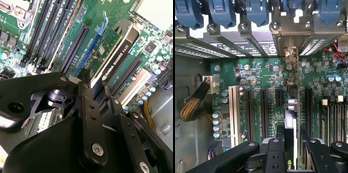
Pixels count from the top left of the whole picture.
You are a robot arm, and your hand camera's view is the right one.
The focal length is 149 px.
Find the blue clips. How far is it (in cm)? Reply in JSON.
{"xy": [256, 10], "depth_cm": 7.8}
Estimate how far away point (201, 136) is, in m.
0.19
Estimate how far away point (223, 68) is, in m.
0.20
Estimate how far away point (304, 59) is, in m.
0.20
